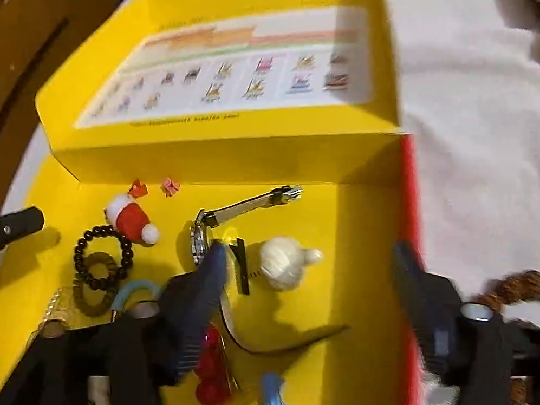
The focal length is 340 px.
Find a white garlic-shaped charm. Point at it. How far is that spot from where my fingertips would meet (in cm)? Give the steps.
Where the fingertips would meet: pixel (310, 254), depth ≈ 12.9 cm
White garlic-shaped charm: pixel (284, 260), depth ≈ 18.0 cm
Forward = object depth - fingertip depth = 18.0 - 12.9 = 5.1 cm
Right of the fingertips ≈ -1.4 cm
Down from the fingertips ≈ 1.8 cm
Total distance = √(forward² + right² + down²) = √(5.1² + (-1.4)² + 1.8²) = 5.6 cm
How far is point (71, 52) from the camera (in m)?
0.94
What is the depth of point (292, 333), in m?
0.18
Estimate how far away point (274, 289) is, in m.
0.20
